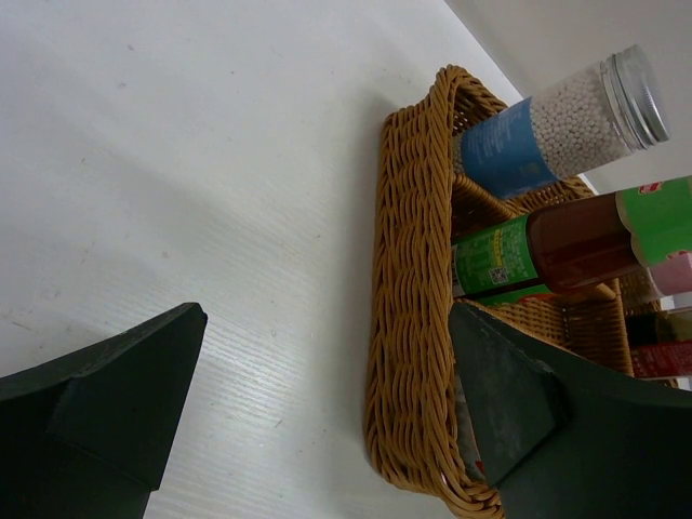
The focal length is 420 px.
- How far in front of the end effector tip, along its axis, is the jar at column 601, row 114?
- about 13.1 centimeters
- Give the horizontal offset in the image from the fingertips to the jar at column 601, row 114.
- right by 15.2 centimeters
